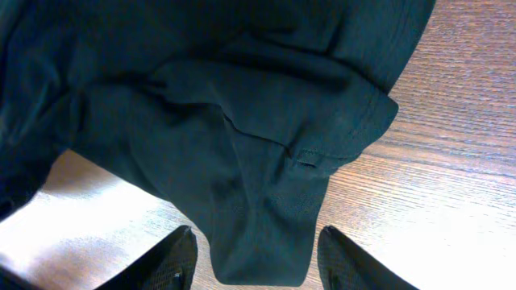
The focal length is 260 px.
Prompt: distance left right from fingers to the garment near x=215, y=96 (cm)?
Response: 3 centimeters to the left.

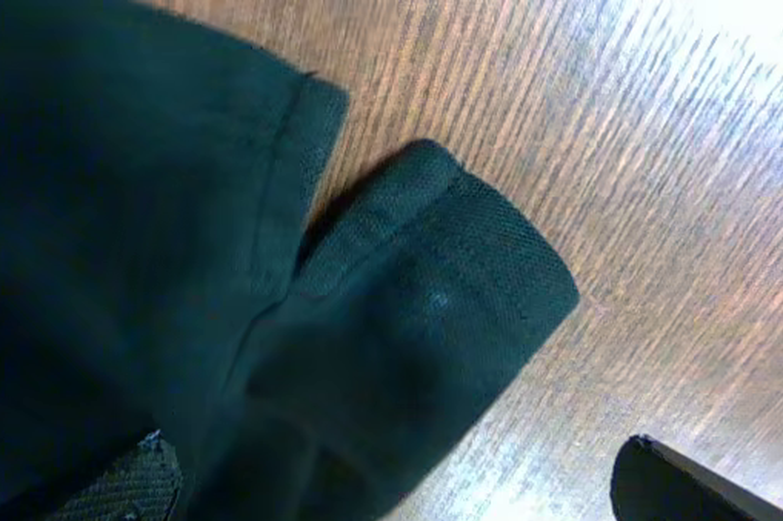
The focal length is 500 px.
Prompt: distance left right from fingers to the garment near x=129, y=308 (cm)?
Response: 6 centimeters to the left.

